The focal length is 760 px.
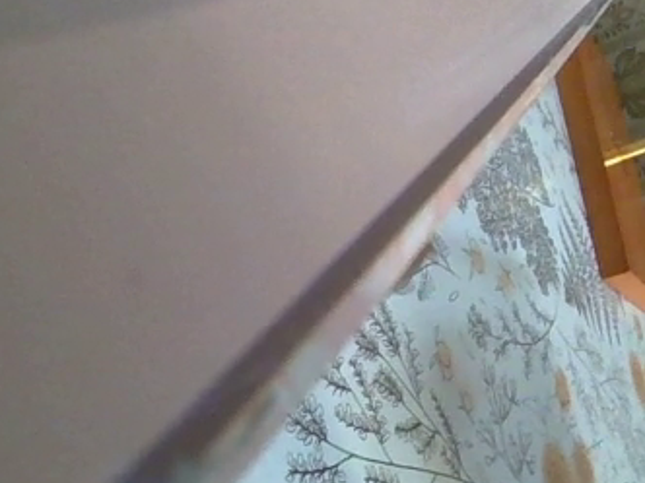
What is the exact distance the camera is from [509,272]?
0.35 m

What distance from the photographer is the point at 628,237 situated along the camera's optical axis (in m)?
0.52

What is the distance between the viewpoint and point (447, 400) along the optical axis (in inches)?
10.03

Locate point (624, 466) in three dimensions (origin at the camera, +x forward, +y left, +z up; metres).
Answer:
(0.422, -0.166, -0.124)

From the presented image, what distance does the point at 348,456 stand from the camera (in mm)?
193

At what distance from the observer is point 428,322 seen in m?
0.26

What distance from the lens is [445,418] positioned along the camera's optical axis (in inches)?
9.82

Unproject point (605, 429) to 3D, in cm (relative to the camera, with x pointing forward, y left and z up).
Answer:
(40.9, -15.0, -10.1)

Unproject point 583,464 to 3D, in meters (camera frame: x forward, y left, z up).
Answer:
(0.359, -0.122, -0.105)

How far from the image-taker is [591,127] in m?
0.54

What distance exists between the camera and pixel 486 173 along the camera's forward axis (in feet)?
1.19

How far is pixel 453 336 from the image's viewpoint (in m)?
0.27
